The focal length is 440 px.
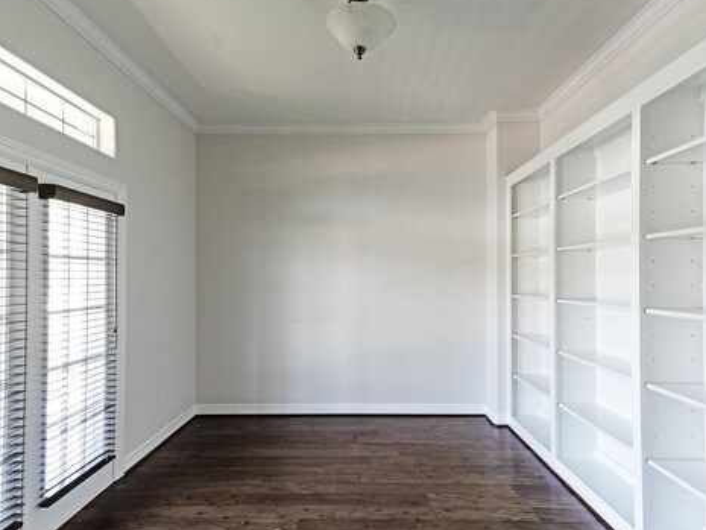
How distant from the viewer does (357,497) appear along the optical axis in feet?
8.65

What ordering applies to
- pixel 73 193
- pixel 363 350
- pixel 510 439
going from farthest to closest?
pixel 363 350
pixel 510 439
pixel 73 193

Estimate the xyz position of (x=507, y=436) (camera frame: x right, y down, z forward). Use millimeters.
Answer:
(1302, 1443, 3608)

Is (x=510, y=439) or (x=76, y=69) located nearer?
(x=76, y=69)

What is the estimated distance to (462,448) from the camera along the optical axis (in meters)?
3.37

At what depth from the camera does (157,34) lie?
2.71 m

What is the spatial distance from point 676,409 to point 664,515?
0.50m

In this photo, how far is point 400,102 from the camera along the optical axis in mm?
3681

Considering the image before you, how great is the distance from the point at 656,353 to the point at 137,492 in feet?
9.99

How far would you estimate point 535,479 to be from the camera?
9.34 ft

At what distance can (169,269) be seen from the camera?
369 centimetres

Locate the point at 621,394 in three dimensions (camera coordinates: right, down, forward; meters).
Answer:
(1.66, 0.80, 2.64)

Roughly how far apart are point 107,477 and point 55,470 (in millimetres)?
535

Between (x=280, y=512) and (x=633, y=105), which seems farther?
(x=280, y=512)

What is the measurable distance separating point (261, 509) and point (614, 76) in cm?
346

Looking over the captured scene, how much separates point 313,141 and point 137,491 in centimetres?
317

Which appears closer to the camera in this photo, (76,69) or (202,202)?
(76,69)

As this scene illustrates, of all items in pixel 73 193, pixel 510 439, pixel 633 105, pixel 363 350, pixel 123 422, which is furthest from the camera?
pixel 363 350

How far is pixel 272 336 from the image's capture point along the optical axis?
13.8 ft

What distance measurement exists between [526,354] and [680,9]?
257cm

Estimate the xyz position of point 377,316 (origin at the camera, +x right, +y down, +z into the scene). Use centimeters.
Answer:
(24, 50, 418)

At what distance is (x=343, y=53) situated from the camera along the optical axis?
290 cm

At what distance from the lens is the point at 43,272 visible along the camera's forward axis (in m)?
2.25
